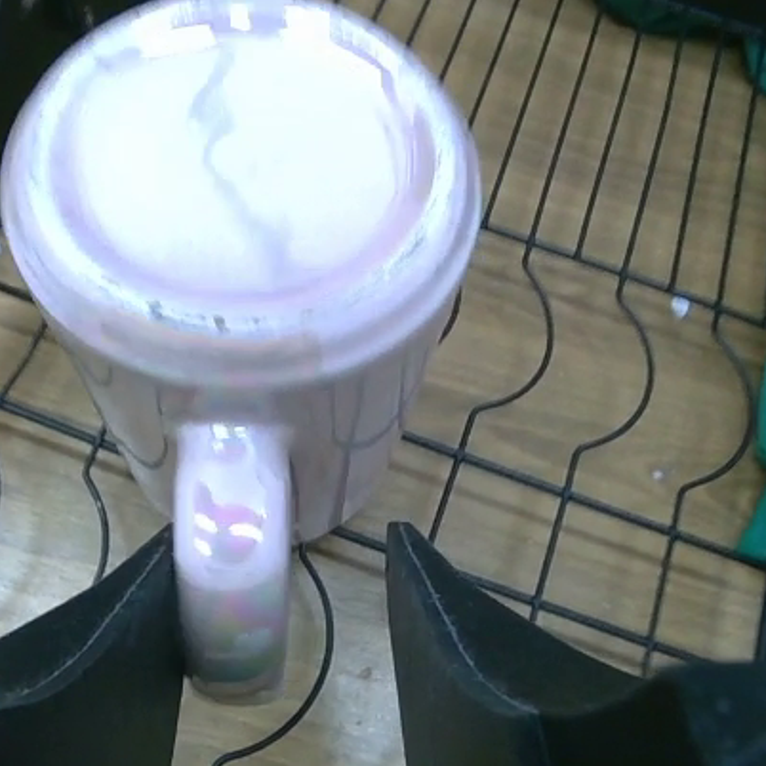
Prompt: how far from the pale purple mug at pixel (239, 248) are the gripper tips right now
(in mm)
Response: 59 millimeters

